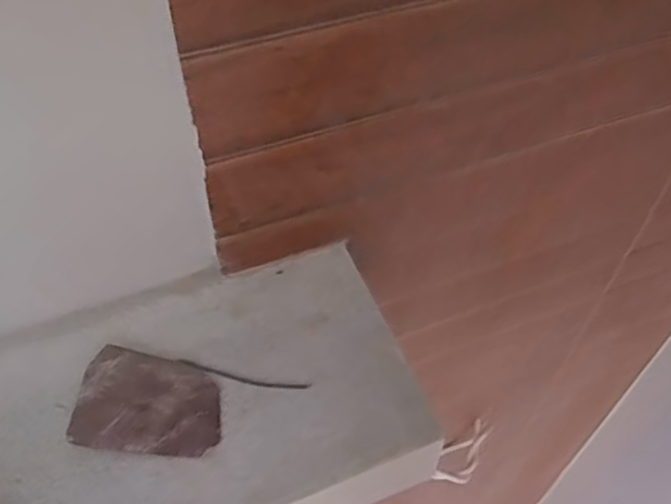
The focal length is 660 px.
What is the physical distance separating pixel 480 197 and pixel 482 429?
55.9cm

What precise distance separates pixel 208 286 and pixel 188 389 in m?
0.095

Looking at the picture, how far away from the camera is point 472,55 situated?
0.468 meters

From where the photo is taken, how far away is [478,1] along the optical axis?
430 millimetres

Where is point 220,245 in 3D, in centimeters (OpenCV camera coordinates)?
(-8.9, -0.5, 51.2)

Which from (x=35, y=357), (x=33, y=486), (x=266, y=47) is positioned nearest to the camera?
(x=266, y=47)

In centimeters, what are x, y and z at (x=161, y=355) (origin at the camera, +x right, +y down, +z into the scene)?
(-13.1, 7.8, 49.5)

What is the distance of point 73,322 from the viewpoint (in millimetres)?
517

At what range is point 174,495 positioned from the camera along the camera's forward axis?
43.5 centimetres

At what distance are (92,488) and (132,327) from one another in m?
0.122

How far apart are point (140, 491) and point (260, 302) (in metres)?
0.164

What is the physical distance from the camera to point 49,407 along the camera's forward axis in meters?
0.473

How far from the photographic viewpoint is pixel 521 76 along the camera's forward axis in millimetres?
509

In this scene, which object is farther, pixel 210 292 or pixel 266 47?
pixel 210 292

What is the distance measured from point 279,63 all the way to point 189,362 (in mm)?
229

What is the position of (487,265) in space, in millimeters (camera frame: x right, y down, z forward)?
(165, 15, 716)

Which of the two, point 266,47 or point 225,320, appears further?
point 225,320

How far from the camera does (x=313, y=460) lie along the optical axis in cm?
45.3

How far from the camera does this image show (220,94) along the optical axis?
40.5 cm

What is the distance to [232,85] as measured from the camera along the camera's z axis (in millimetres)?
404

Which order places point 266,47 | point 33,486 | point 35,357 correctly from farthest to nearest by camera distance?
point 35,357
point 33,486
point 266,47

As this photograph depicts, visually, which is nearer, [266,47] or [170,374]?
[266,47]

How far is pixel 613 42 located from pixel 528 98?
7.7 centimetres
